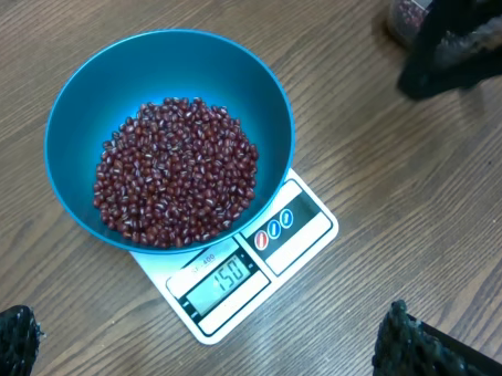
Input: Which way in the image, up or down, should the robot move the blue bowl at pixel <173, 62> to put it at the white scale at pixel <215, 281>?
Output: Down.
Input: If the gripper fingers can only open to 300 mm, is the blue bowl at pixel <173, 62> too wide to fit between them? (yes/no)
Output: No.
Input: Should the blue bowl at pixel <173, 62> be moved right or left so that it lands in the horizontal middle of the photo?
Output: Right.
